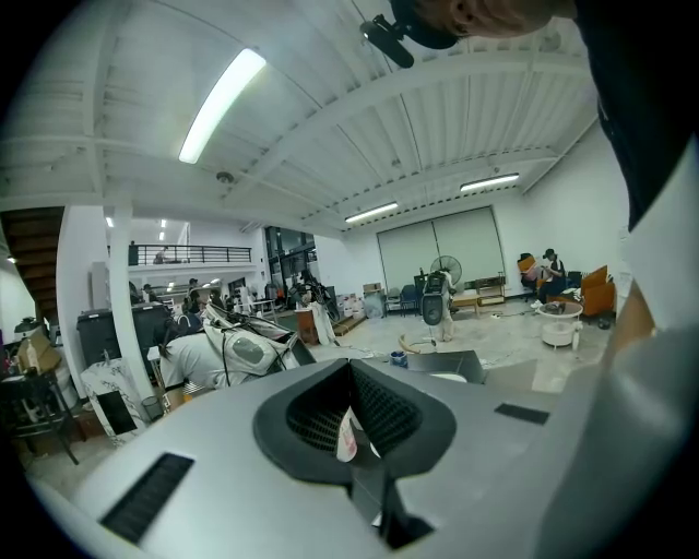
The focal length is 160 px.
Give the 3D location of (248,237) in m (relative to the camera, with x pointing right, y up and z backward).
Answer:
(-3.573, 1.491, -5.299)

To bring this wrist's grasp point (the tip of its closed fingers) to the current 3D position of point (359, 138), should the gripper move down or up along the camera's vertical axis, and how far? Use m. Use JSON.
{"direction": "up", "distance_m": 1.763}

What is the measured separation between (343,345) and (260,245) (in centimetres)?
446.7

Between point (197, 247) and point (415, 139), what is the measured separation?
720.9cm

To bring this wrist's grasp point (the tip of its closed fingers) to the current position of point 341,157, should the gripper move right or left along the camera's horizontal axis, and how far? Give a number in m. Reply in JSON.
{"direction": "left", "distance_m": 0.105}

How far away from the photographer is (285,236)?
5.29m

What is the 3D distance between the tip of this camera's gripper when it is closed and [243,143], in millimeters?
2298

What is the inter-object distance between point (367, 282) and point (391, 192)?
2.75 m

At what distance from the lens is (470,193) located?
3.49m

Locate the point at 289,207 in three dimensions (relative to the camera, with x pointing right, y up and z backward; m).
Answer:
(-1.212, 1.479, -3.170)

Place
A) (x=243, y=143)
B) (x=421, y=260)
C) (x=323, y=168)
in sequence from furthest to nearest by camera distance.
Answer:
1. (x=421, y=260)
2. (x=323, y=168)
3. (x=243, y=143)

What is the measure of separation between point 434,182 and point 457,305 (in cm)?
270.2

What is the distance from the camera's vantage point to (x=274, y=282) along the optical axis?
5.69m

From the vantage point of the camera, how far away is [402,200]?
11.865 feet

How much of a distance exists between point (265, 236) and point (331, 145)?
456.1cm

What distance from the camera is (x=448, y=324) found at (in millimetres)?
2389

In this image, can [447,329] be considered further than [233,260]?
No

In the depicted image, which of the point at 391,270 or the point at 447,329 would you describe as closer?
the point at 447,329

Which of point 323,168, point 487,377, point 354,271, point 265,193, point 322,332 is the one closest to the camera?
point 487,377

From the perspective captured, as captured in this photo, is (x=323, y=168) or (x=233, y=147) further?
(x=323, y=168)

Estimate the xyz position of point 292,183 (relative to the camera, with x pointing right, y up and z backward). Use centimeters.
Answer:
(-90.4, 153.4, -237.0)

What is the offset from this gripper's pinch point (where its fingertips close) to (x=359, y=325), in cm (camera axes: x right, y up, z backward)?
(29.4, -118.8, -414.1)

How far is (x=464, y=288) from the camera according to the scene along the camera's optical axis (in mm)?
4022

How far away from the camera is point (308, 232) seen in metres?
4.01

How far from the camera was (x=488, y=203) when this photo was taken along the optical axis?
346.1 cm

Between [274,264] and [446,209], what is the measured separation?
578.9cm

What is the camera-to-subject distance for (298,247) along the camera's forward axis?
17.122 ft
